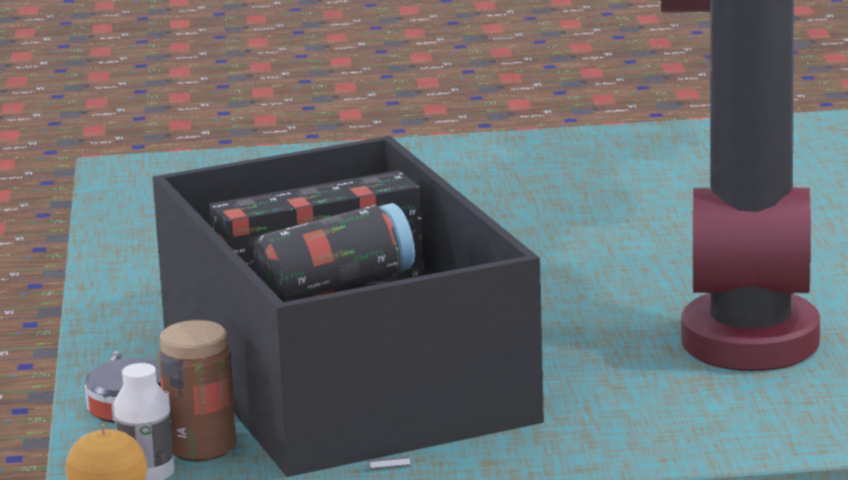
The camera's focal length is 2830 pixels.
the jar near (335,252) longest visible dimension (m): 0.15
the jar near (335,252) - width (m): 0.07
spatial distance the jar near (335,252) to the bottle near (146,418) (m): 0.24
